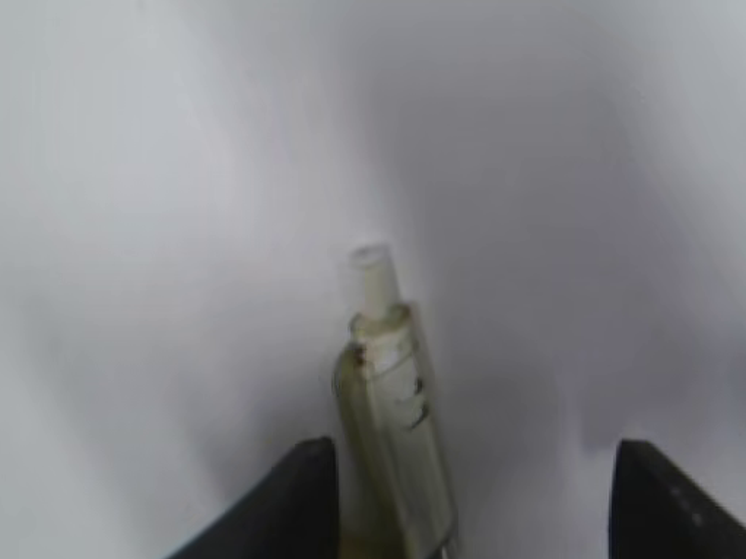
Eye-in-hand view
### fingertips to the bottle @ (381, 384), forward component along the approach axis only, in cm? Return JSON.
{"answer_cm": 1}

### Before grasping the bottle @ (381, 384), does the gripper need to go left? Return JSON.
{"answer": true}

